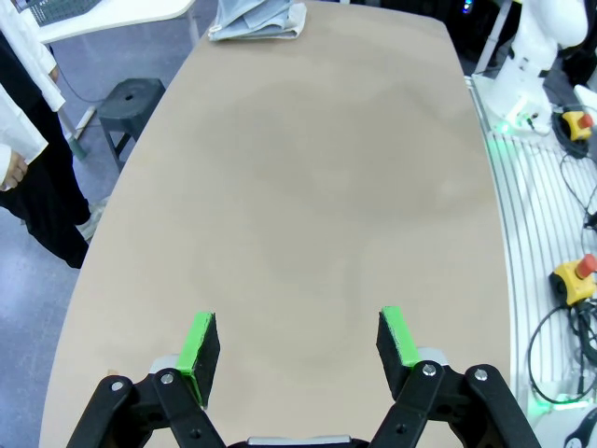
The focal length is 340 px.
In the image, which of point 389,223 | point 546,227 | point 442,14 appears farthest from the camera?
point 442,14

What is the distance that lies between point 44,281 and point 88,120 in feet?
3.497

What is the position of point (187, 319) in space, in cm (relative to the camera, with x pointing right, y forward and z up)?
(-13.4, 38.7, -10.9)

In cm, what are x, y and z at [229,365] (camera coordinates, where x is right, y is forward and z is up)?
(-7.9, 36.3, -15.5)

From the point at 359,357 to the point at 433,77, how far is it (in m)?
0.563

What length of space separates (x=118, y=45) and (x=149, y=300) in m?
2.787

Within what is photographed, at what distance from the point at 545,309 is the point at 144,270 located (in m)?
0.701

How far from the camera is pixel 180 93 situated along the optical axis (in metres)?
0.585

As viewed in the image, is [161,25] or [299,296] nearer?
[299,296]

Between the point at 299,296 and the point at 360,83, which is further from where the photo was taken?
the point at 360,83

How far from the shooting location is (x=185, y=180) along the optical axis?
484mm

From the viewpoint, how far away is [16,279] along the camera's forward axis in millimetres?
1322

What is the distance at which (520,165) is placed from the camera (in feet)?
2.250

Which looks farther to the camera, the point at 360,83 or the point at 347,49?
the point at 347,49

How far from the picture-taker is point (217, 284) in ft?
1.345

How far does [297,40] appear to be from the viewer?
26.25 inches

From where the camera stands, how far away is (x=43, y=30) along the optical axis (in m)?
0.855

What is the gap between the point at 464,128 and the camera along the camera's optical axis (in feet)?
1.786

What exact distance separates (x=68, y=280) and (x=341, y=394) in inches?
59.16

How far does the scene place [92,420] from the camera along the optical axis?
6.9 centimetres

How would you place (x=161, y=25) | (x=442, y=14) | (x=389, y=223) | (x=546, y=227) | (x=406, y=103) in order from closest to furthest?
(x=389, y=223)
(x=406, y=103)
(x=546, y=227)
(x=442, y=14)
(x=161, y=25)

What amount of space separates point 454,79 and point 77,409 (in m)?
0.871

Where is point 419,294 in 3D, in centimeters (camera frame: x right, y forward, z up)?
(15.3, 40.3, -8.1)
